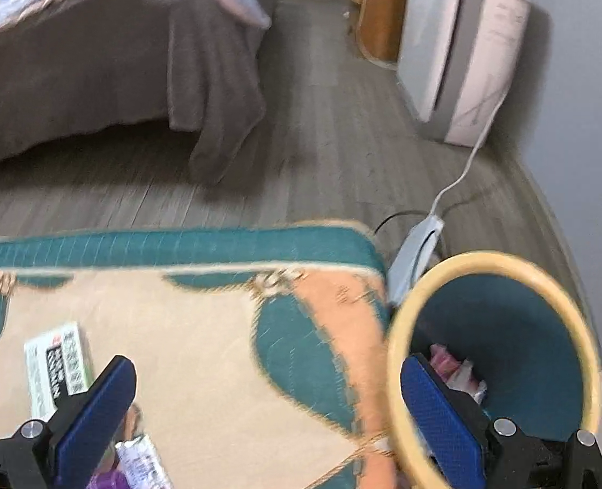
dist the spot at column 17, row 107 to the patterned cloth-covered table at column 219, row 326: 84.6 centimetres
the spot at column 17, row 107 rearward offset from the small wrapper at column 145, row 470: 37.6 centimetres
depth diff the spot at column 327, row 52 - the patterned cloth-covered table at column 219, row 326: 104.0 centimetres
